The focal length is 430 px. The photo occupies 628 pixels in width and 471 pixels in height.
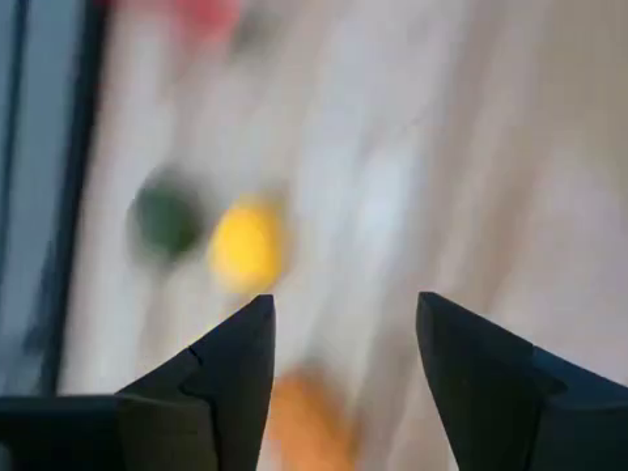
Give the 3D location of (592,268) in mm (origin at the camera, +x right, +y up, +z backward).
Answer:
(183, -22, -280)

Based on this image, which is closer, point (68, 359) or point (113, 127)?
point (113, 127)

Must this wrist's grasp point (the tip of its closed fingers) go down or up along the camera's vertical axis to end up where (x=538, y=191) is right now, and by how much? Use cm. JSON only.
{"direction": "up", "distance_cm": 5.0}

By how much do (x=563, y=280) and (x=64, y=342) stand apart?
48.3cm

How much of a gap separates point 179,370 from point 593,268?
11.64 inches

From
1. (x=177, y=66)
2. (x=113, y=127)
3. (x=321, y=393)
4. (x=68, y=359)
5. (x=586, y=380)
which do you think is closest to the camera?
(x=586, y=380)

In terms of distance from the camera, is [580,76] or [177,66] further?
[177,66]

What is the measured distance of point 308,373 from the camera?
0.357 meters

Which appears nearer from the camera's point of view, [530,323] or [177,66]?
[530,323]

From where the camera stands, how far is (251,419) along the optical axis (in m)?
0.080

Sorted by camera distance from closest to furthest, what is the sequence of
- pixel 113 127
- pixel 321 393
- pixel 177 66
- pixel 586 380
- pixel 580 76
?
pixel 586 380 < pixel 580 76 < pixel 321 393 < pixel 177 66 < pixel 113 127

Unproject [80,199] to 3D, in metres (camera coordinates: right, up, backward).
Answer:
(-0.244, 0.037, -0.434)

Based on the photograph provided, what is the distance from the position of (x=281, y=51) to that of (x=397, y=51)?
0.095 meters

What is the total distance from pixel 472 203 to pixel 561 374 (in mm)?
254

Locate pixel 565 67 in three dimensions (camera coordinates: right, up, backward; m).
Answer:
(0.164, 0.110, -0.278)

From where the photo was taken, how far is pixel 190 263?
392mm

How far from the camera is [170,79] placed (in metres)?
0.388

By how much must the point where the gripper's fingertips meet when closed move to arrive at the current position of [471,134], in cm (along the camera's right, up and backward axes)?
(10.3, 9.2, -19.1)

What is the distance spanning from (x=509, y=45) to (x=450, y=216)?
12.2 centimetres

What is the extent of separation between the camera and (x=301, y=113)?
0.345 meters

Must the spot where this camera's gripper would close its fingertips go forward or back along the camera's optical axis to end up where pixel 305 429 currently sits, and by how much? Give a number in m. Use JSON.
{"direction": "forward", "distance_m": 0.199}

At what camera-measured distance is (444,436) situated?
31.9cm

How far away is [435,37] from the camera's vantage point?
30.5 cm

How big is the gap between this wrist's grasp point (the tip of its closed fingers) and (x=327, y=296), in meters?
0.239

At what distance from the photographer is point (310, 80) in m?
0.341

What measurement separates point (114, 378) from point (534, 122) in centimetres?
44.9

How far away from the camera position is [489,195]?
0.981 feet
